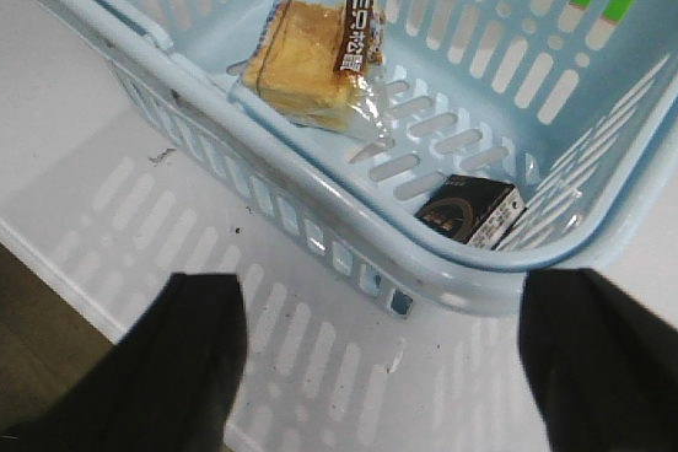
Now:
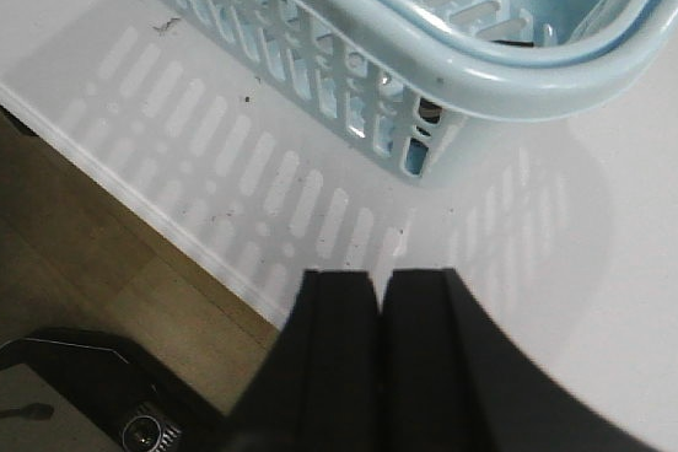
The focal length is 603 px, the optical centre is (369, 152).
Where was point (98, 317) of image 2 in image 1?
hidden
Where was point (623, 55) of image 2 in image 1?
[592, 258]
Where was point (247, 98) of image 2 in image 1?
[237, 230]
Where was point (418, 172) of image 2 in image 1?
[404, 313]
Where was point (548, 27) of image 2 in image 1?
[529, 157]
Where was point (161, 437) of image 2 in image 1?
out of view
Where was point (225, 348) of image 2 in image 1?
hidden
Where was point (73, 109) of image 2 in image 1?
[65, 243]
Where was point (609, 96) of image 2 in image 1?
hidden
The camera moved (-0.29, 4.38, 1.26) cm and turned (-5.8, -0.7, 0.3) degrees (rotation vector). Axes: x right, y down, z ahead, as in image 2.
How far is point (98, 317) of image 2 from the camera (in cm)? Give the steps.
Same point in image 1: hidden, so can't triangulate
Estimated depth ≈ 105.5 cm
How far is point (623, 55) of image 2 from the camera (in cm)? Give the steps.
Same point in image 1: (592, 258)
Lens distortion: small
Corrected for the turn = (592, 258) rotated by (5.8, 0.7, -0.3) degrees = (598, 195)
Parallax in y = 195 − 55 = 140 px
Pixels from centre = 195 − 152 = 43 px
Depth = (focal length × move down − pixels from centre × move ahead) / parallax = (603 × 4.38 − 43 × 1.26) / 140 = (2641.14 − 54.18) / 140 = 2586.96 / 140 = 18.5 cm
